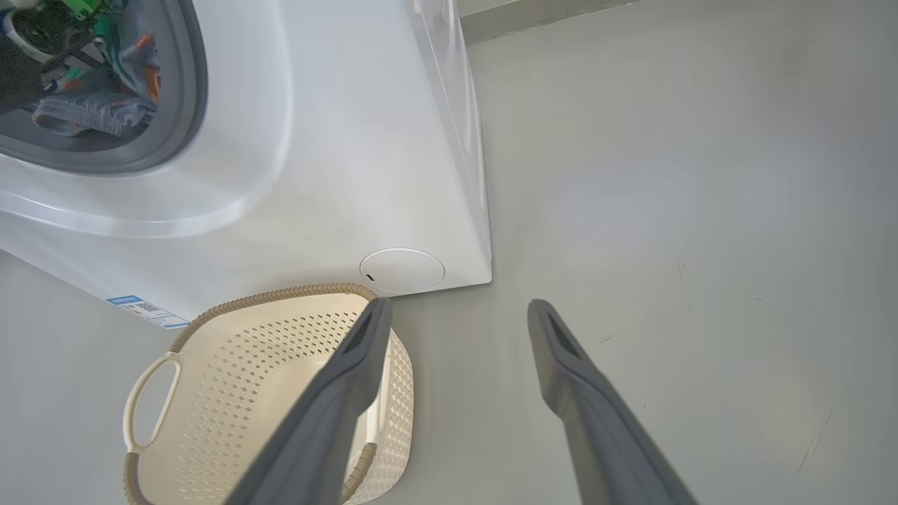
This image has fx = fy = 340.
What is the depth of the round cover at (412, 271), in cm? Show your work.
Physical size: about 10.3 cm
Edges: (360, 271), (445, 271)
Apparent size = 445 - 360 = 85 px
Depth = focal length * physical size / apparent size = 340 * 10.3 / 85 = 41.2 cm
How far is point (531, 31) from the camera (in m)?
0.85
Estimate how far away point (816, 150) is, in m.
0.44
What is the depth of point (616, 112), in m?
0.59
